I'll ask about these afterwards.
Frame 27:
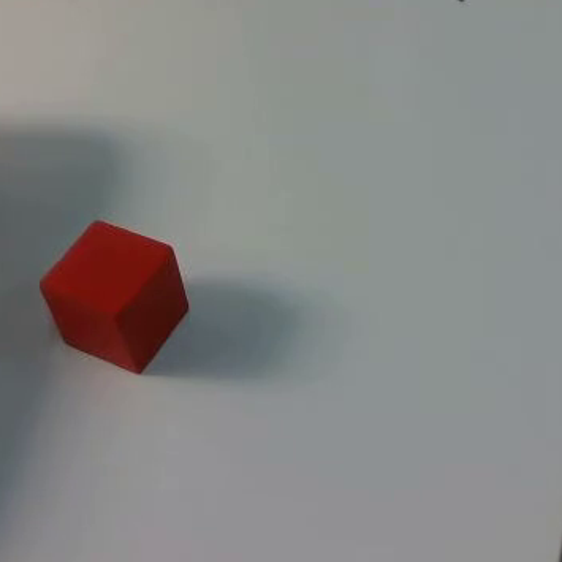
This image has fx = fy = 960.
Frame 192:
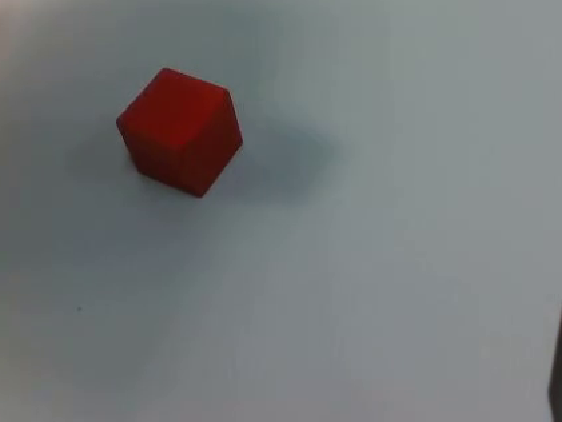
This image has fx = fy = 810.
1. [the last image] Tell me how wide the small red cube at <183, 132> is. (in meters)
0.069 meters.
